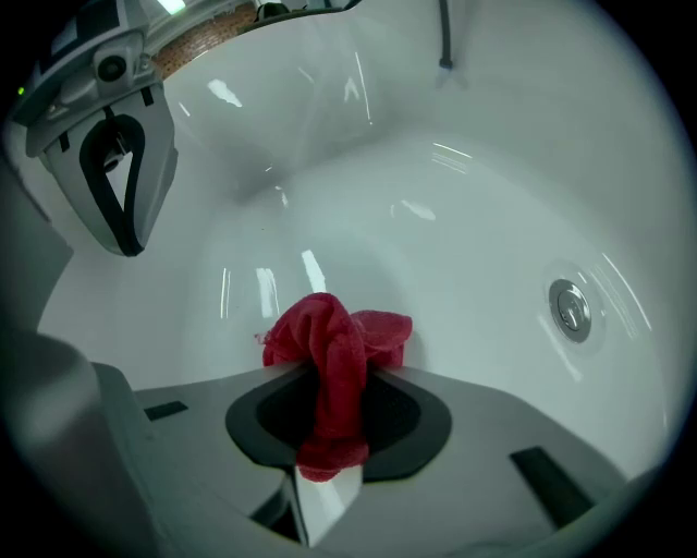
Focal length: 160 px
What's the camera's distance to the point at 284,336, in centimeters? 10.0 cm.
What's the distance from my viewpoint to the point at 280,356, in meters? 0.100 m.
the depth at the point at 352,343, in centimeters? 8.4 cm.
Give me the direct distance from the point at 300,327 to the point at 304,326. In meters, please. 0.003 m.
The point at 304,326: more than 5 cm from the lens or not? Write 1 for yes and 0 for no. 1
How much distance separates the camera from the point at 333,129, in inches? 12.7 in.
